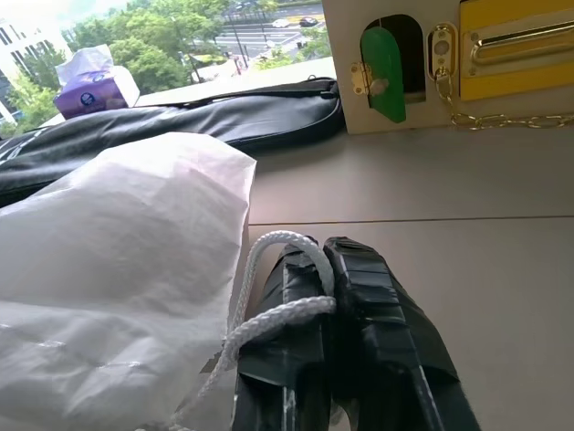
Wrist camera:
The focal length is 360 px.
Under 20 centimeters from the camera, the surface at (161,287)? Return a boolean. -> true
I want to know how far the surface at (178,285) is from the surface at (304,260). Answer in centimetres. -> 9.0 centimeters
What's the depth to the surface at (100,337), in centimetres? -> 10.4 centimeters
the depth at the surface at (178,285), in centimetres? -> 14.9 centimeters
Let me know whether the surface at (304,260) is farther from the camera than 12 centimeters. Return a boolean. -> false
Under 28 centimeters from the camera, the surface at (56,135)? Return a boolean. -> false
